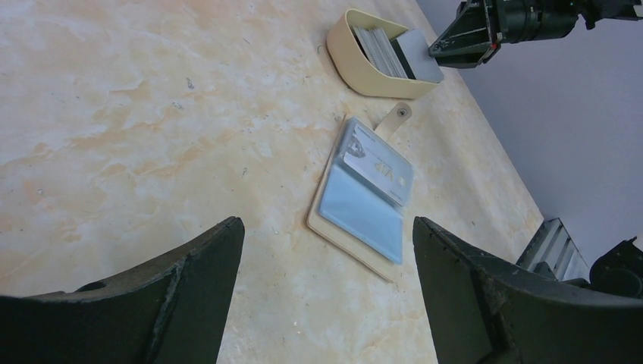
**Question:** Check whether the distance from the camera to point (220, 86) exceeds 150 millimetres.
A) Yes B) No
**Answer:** A

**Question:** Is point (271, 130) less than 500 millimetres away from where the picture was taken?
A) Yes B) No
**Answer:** A

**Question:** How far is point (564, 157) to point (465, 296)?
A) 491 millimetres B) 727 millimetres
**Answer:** B

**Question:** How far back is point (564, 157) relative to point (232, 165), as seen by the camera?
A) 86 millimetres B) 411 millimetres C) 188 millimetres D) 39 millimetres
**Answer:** B

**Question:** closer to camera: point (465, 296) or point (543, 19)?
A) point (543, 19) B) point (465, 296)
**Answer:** B

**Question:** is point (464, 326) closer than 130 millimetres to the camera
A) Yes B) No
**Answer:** A

